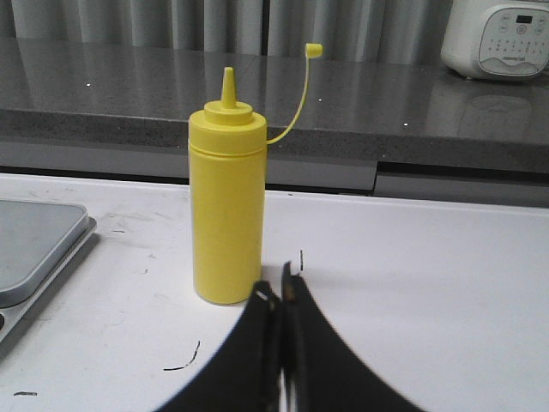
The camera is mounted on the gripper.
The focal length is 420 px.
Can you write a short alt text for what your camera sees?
A yellow squeeze bottle with an attached cap stands on a white surface, with a dark countertop behind it.
What is the distance between the camera and the white appliance at 499,39, in centimeters? A rough figure will do. Tell me briefly.
Estimated at 83 cm.
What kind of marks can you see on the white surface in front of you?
The white surface has a few scattered small, thin dark marks, some straight and some curved.
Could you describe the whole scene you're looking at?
A yellow squeeze bottle stands on a white surface with a grey, tray-like object at the left edge. Behind it is a dark, shiny countertop with a white appliance at the upper right. The dark tips of your gripper reach in from the bottom of the view.
Report the depth value at pixel 59,215. Use centimeters. A rough figure will do. Tell me briefly.
Around 43 cm.
